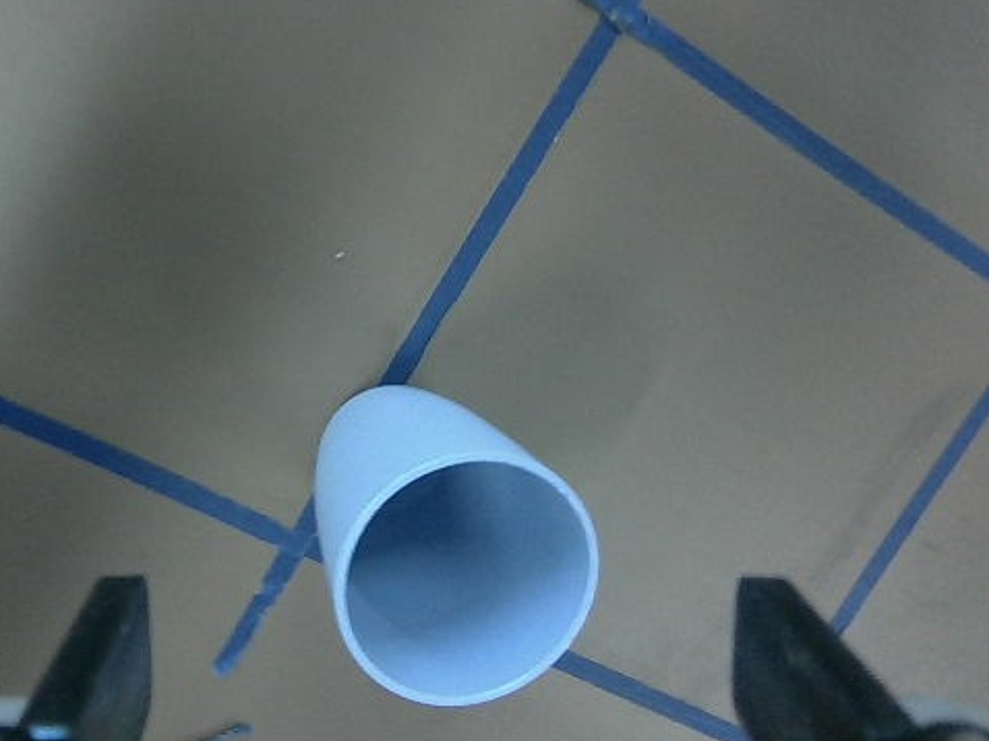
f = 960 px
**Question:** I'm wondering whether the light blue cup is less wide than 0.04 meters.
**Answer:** no

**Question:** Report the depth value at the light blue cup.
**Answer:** 0.356 meters

